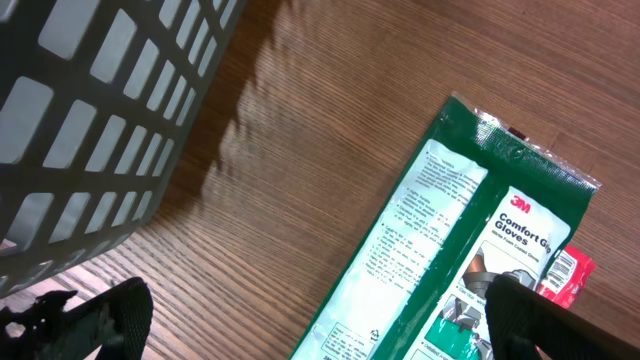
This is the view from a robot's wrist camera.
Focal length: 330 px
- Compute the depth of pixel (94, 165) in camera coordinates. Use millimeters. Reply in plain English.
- Pixel (94, 165) has a depth from the camera of 143 millimeters.
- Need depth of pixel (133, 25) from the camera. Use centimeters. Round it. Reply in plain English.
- The camera is separated from pixel (133, 25) by 13 centimeters.
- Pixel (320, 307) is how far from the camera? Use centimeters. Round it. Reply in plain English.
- From the lens, pixel (320, 307) is about 24 centimeters away.
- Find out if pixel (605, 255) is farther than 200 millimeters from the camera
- yes
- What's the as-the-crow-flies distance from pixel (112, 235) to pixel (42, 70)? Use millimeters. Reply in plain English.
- The segment joining pixel (112, 235) and pixel (42, 70) has a length of 116 millimeters.
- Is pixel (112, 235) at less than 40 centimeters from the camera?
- yes
